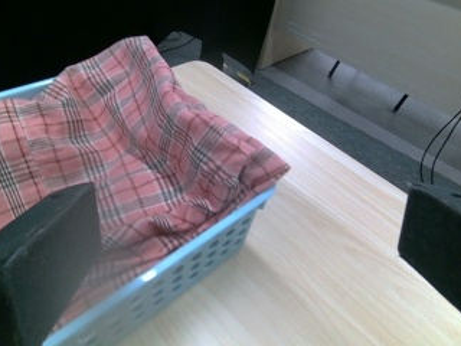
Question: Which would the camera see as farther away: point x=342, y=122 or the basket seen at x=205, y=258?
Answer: point x=342, y=122

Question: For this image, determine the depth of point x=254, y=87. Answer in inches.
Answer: around 66.3 in

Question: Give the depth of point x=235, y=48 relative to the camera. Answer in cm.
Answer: around 141.1 cm

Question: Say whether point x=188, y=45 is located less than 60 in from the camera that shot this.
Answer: no

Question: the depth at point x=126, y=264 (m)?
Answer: around 0.183 m

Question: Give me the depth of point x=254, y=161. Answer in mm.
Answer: around 212 mm

